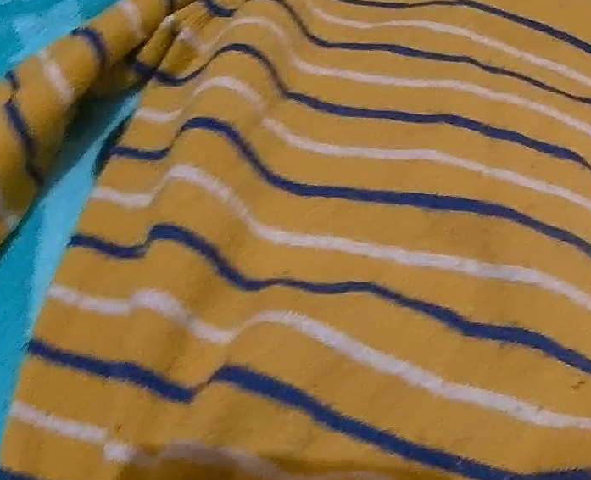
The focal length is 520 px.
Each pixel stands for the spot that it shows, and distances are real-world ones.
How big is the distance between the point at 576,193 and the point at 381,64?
0.089 metres

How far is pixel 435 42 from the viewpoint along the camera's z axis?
7.92 inches

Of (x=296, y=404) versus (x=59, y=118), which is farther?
(x=59, y=118)

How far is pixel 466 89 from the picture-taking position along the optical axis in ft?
0.606

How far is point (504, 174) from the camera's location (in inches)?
6.34

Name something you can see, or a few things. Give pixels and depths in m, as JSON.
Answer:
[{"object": "yellow striped sweater", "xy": [479, 254], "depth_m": 0.146}]

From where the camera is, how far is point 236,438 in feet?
0.381

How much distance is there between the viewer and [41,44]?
9.75 inches

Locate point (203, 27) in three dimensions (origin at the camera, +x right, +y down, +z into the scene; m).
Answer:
(-0.043, -0.090, 0.207)

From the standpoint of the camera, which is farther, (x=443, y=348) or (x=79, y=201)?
(x=79, y=201)

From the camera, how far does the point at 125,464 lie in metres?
0.117

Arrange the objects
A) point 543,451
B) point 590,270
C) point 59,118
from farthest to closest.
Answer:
point 59,118 → point 590,270 → point 543,451

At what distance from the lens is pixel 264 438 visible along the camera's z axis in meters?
0.117

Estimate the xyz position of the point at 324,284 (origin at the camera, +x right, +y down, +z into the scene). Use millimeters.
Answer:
(8, 12, 146)

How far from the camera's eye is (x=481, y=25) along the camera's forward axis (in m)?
0.206

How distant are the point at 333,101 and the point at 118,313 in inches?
4.01

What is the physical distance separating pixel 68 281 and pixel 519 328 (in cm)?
14.0

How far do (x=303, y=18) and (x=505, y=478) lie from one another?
0.188 meters
